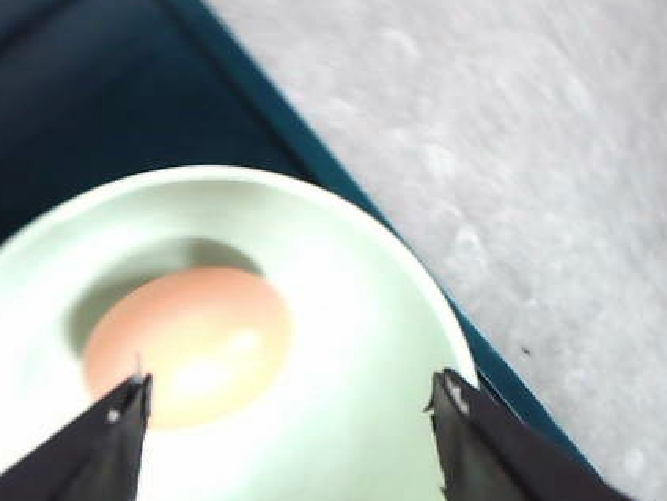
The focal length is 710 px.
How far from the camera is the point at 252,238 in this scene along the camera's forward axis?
0.205 m

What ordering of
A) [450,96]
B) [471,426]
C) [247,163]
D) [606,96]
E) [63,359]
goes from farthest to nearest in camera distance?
[606,96]
[450,96]
[247,163]
[63,359]
[471,426]

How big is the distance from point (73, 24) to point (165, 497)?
0.150 meters

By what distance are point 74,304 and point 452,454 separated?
0.385ft

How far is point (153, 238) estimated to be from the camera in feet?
0.637

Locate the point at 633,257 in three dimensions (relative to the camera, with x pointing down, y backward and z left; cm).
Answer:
(0.3, -28.6, -11.6)

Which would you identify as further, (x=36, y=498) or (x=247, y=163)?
(x=247, y=163)

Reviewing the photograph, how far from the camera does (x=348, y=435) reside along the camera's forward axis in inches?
8.72

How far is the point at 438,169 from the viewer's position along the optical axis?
0.854 feet

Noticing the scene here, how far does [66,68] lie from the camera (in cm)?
21.7

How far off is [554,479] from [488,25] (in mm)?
213

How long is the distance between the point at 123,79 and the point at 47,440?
148 mm

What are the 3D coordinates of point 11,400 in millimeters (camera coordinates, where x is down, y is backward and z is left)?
(39, -185, 84)

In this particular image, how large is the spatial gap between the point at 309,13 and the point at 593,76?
0.385ft

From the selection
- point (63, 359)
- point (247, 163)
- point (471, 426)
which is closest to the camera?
point (471, 426)

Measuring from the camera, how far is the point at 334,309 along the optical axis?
21.8cm

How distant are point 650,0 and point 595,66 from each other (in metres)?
0.040

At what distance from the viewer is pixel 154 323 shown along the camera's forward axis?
19.6 centimetres

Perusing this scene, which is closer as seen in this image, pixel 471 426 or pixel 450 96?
pixel 471 426

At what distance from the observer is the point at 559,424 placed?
27.1 cm

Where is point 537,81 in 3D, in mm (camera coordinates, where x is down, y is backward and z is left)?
(-65, -276, -78)

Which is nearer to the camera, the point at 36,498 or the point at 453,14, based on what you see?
the point at 36,498

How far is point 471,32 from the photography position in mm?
268
